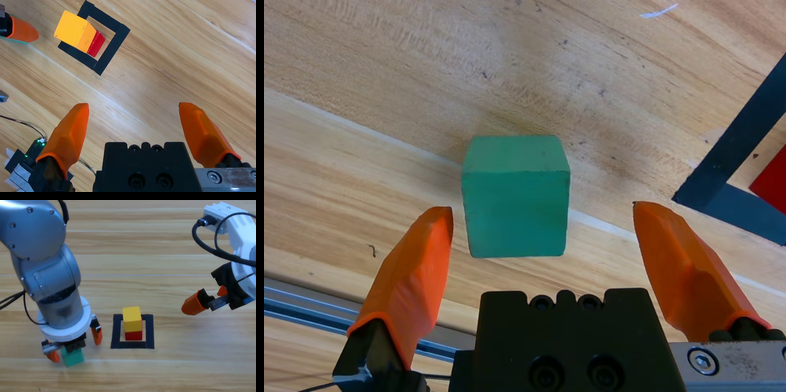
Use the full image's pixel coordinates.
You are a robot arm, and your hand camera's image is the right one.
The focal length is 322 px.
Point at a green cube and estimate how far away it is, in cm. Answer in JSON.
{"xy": [516, 194], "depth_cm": 12.1}
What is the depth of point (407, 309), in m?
0.093
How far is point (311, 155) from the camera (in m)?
0.154
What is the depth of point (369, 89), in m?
0.140
